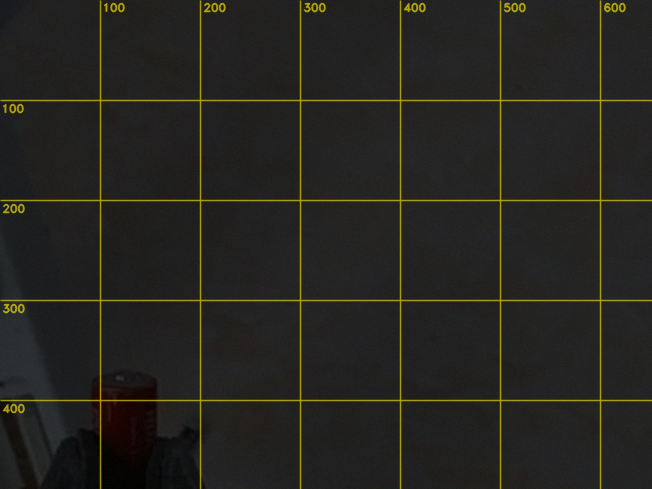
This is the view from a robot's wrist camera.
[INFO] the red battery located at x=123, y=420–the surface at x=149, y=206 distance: 0.460 m.
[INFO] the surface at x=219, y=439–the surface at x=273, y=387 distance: 0.041 m.
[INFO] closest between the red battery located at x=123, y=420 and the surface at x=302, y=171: The red battery located at x=123, y=420.
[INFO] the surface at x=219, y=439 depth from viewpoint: 0.500 m.
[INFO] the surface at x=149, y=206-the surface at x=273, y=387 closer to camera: The surface at x=273, y=387.
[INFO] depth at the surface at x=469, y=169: 0.543 m.
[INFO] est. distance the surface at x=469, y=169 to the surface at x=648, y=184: 0.089 m.
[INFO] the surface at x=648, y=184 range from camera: 0.514 m.
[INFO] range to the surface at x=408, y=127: 0.567 m.
